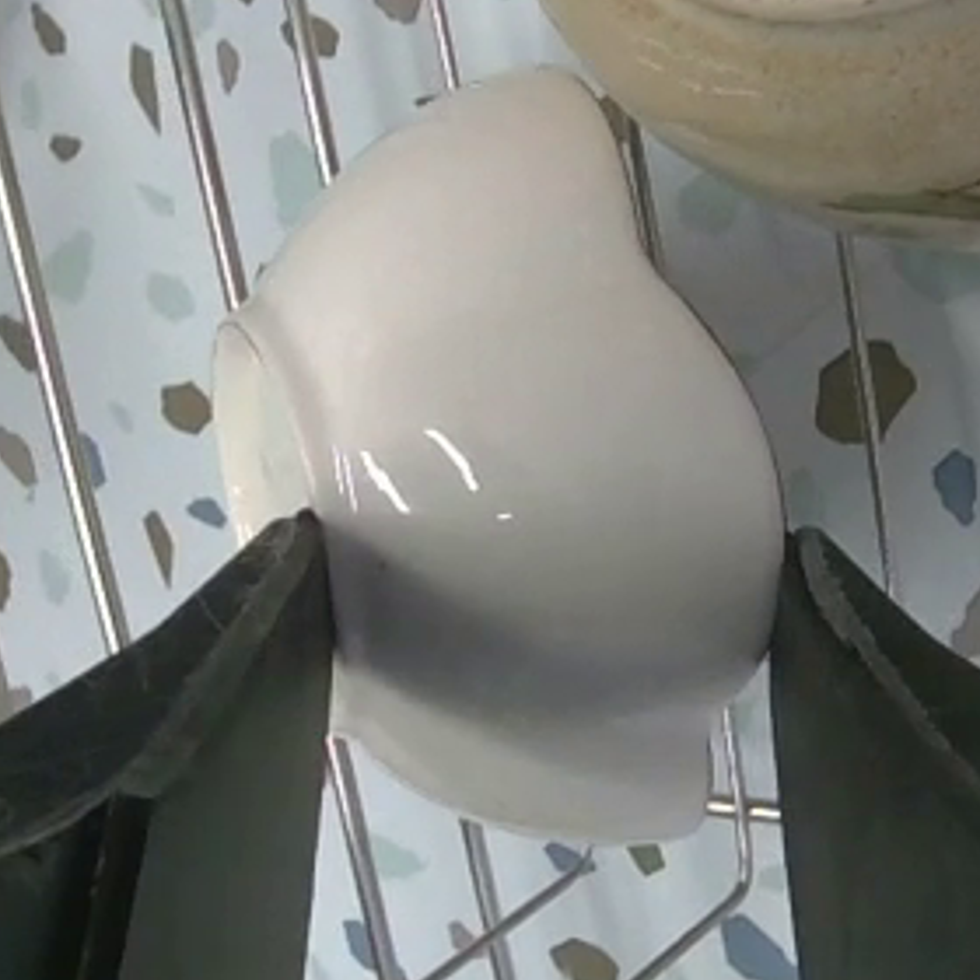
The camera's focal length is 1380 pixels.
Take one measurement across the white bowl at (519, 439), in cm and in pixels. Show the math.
Physical size: about 8.6 cm
Edge pixels: (346, 176), (678, 831)
Apparent size = sqrt((678 - 346)^2 + (831 - 176)^2) = 734 px
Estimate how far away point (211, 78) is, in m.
0.28
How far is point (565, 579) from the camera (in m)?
0.14
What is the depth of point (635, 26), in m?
0.13
